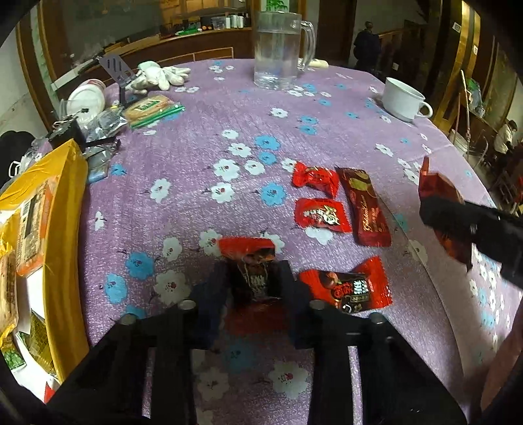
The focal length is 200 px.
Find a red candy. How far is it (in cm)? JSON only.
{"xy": [314, 179], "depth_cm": 15.9}
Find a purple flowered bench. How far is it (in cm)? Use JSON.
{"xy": [196, 108], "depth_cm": 25.2}
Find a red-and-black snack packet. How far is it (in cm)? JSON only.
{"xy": [252, 262], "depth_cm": 11.5}
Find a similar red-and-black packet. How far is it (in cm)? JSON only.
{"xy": [348, 291], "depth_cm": 10.5}
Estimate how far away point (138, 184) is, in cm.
16.6
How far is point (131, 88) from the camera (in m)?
0.296
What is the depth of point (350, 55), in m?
2.916
